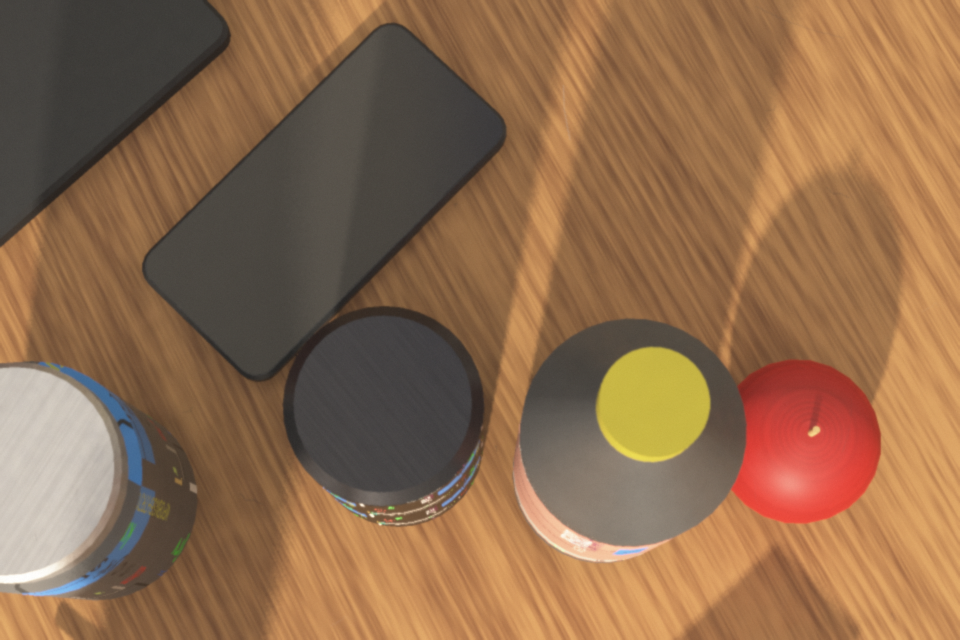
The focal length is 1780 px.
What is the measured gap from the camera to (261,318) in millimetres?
699

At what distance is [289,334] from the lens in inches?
27.46

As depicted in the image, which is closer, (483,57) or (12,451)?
(12,451)

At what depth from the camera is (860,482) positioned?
651 millimetres

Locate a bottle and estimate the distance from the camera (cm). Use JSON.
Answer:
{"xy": [626, 440], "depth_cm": 47.9}

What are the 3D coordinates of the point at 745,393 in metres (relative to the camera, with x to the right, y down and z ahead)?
(0.098, 0.027, 0.658)

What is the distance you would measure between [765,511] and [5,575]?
27.5 centimetres

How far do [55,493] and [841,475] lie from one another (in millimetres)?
278

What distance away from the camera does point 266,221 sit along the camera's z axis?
705mm

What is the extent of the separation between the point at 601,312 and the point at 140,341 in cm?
18.3

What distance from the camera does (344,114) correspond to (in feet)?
2.34

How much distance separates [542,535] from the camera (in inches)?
26.37

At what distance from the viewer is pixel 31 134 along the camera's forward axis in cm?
70.8

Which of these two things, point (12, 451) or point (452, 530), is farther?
point (452, 530)

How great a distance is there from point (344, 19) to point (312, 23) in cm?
1.3

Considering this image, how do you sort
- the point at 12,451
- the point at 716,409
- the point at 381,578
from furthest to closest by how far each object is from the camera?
the point at 381,578
the point at 12,451
the point at 716,409

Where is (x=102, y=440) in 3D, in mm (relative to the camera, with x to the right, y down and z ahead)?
(-119, 38, 559)

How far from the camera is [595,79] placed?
0.72 m
